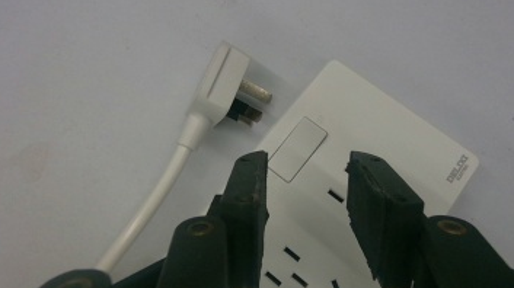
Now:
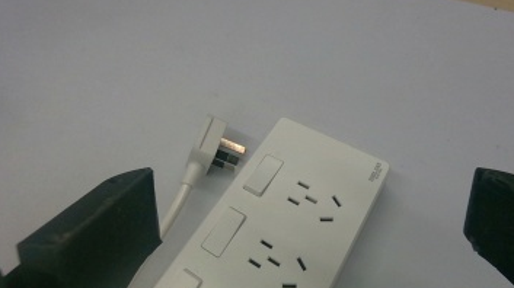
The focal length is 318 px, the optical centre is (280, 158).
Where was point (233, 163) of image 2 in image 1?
[253, 119]
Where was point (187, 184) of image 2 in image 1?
[185, 146]
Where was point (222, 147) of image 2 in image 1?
[238, 93]
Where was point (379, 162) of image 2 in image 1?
[465, 154]
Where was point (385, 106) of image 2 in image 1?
[475, 57]
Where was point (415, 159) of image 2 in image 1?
[504, 145]
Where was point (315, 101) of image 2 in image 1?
[376, 33]
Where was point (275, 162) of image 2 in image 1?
[316, 131]
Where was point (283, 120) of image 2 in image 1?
[333, 64]
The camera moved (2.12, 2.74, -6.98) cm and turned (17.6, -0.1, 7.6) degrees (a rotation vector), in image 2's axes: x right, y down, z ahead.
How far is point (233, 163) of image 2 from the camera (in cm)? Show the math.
In image 1: (253, 119)
Lens distortion: small
Without the rotation = (253, 119) rotated by (-17.6, 0.1, -7.6) degrees = (255, 221)
Disparity in y = 221 - 163 = 58 px
Pixels from centre = 221 - 158 = 63 px
Depth = (focal length × move down - pixels from centre × move ahead) / disparity = (318 × 2.74 - 63 × (-6.98)) / 58 = (871.32 - (-439.74)) / 58 = 1311.06 / 58 = 22.6 cm
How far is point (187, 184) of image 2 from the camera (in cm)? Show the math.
In image 1: (185, 146)
Lens distortion: small
Without the rotation = (185, 146) rotated by (-17.6, 0.1, -7.6) degrees = (187, 259)
Disparity in y = 259 - 184 = 75 px
Pixels from centre = 259 - 158 = 101 px
Depth = (focal length × move down - pixels from centre × move ahead) / disparity = (318 × 2.74 - 101 × (-6.98)) / 75 = (871.32 - (-704.98)) / 75 = 1576.3 / 75 = 21.0 cm
